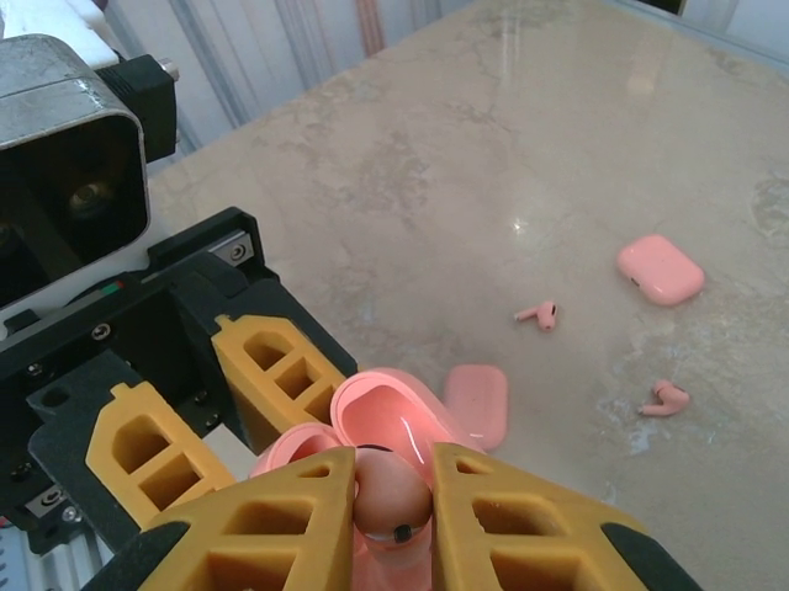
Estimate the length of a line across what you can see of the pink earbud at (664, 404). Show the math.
Real size: about 2.2 cm
Edge pixels: (658, 415), (675, 387)
Apparent size = sqrt((675 - 658)^2 + (415 - 387)^2) = 33 px
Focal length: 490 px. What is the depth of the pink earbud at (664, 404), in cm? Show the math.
Distance from the camera = focal length * real size / apparent size = 490 * 2.2 / 33 = 32.7 cm
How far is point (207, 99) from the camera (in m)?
0.619
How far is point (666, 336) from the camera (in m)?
0.359
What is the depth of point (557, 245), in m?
0.420
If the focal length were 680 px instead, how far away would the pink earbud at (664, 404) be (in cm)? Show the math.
Distance from the camera = focal length * real size / apparent size = 680 * 2.2 / 33 = 45.3 cm
